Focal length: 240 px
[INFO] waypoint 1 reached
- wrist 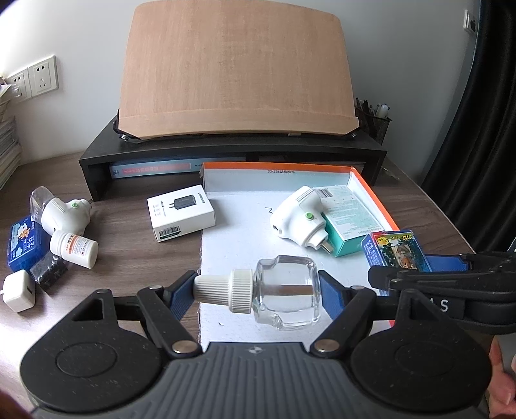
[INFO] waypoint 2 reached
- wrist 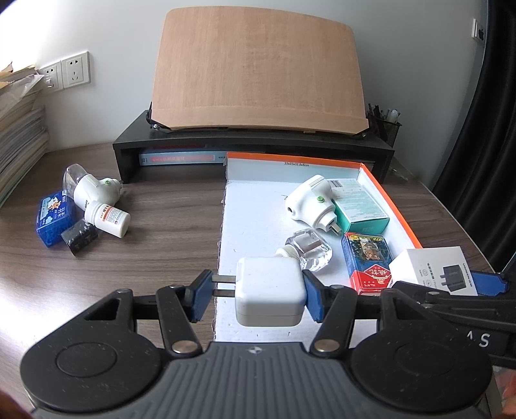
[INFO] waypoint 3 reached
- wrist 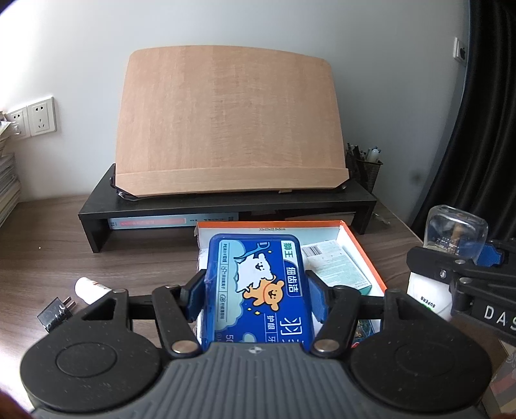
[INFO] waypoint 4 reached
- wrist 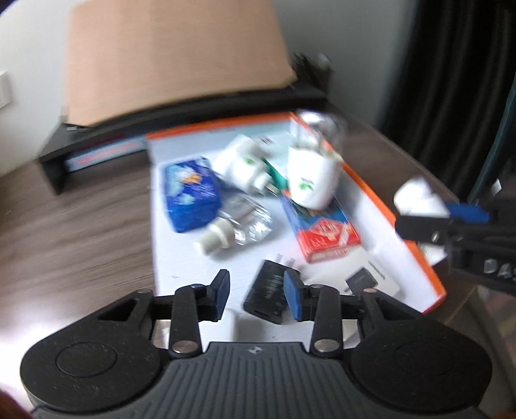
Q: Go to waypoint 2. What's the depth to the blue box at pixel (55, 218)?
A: 9.4 in
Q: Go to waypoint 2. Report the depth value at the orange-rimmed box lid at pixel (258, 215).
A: 12.7 in
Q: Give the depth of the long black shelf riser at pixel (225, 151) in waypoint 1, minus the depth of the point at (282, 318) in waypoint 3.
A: 7.9 in
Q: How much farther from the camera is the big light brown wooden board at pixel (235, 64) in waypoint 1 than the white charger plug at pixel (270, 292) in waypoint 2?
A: 7.7 in
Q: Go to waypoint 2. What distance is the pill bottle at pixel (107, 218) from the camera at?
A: 9.8 in
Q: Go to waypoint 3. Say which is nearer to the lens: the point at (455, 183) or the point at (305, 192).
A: the point at (305, 192)
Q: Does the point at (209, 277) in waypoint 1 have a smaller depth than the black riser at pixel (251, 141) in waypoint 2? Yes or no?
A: yes
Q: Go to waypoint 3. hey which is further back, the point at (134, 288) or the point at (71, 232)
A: the point at (71, 232)
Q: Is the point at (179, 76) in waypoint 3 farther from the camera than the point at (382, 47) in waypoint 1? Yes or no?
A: no
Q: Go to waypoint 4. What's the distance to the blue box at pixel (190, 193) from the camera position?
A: 9.7 in
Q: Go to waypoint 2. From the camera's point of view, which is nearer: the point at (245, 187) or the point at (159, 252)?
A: the point at (159, 252)
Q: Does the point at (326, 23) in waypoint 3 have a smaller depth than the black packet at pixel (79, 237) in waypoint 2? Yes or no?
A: no
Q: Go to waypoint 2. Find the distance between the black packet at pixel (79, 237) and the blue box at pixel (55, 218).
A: 2.2 in
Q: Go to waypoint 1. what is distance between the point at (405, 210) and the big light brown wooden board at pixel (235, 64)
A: 14.7 in
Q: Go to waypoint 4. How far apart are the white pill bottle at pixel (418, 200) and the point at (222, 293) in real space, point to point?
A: 5.7 in
